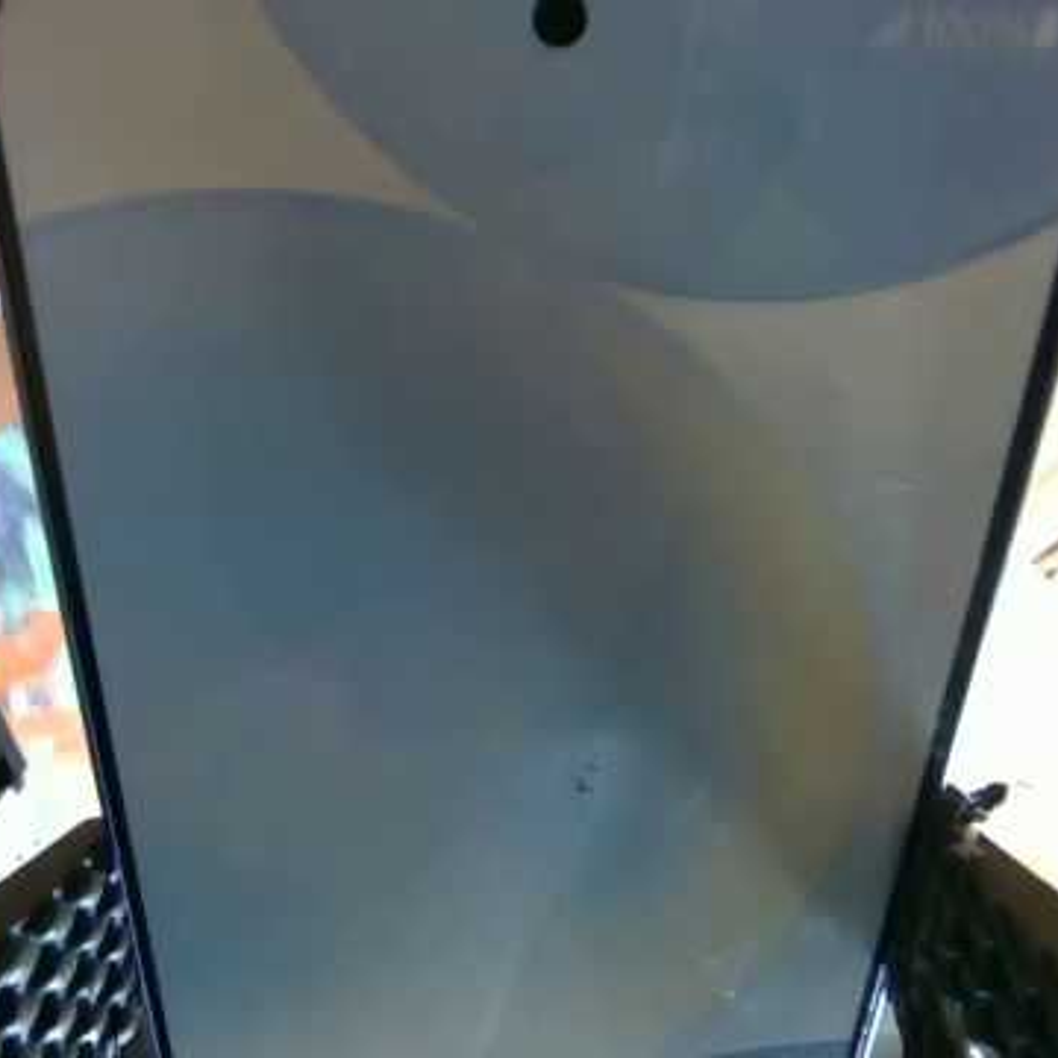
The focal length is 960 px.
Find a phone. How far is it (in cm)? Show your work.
Location: (536, 589)
Edge pixels: (48, 529), (1009, 529)
Size in pixels = 1009 - 48 = 961 px
Real size ≈ 7.6 cm
Depth = focal length × real size / size in pixels = 960 × 7.6 / 961 = 7.6 cm
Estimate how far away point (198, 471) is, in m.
0.073
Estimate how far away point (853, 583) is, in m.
0.077
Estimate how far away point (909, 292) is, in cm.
6.7
